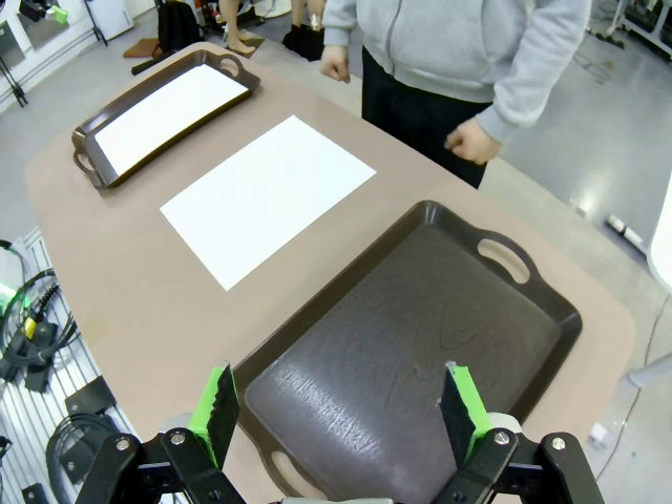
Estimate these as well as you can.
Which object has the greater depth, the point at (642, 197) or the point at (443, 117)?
point at (642, 197)

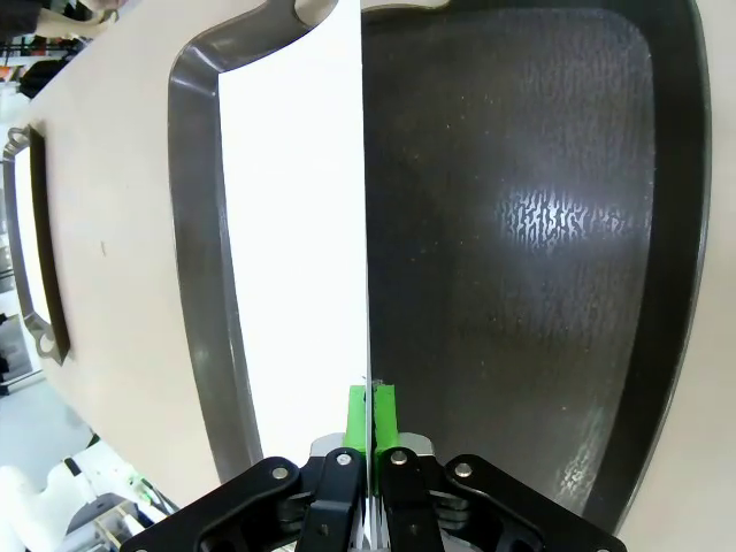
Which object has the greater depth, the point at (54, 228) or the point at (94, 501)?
point at (94, 501)

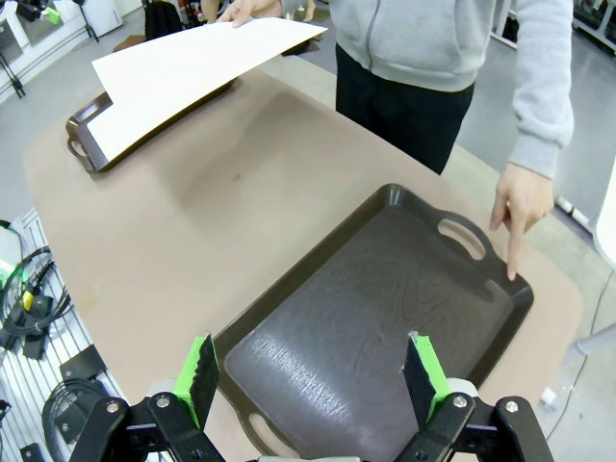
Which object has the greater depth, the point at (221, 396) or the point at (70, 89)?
point at (70, 89)

